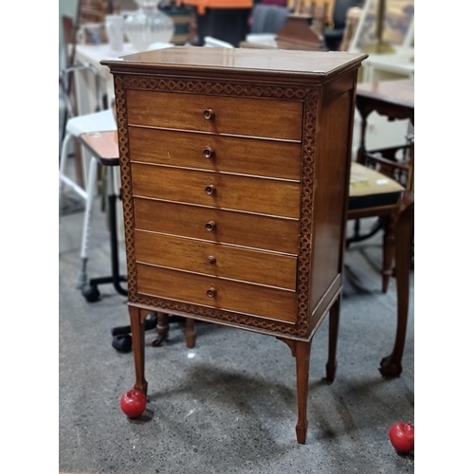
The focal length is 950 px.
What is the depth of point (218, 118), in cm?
206.6
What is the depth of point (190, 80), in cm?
205.8
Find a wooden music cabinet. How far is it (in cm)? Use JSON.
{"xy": [238, 191], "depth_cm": 210.1}
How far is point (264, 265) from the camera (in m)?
2.14
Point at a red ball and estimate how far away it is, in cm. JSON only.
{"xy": [402, 437], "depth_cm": 225.1}
